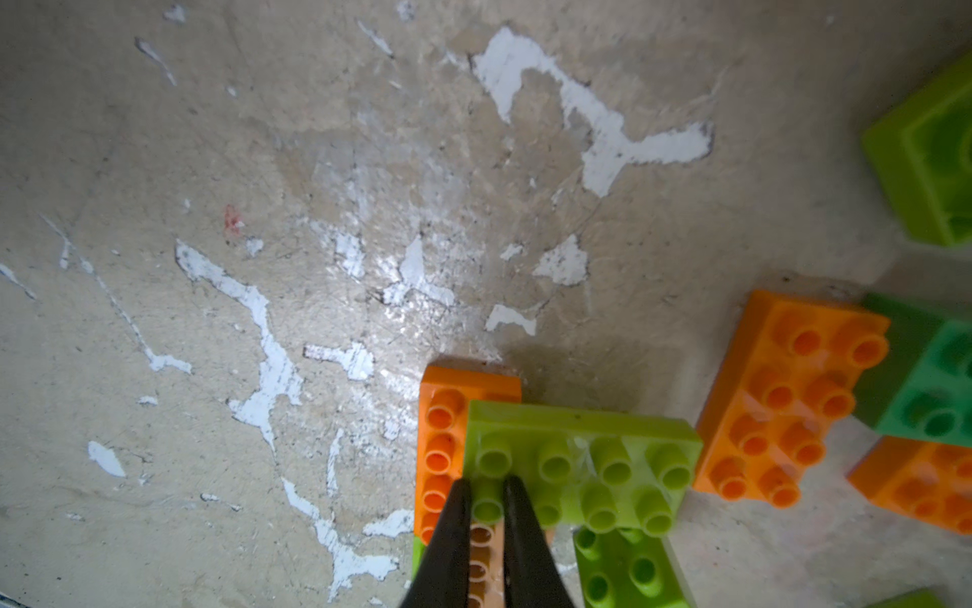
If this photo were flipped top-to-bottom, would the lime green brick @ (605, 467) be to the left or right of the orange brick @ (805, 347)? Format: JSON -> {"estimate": "left"}
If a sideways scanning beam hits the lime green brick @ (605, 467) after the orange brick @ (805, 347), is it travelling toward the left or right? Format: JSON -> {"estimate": "left"}
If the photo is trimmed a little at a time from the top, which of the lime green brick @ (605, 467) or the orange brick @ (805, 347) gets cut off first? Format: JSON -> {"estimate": "the orange brick"}
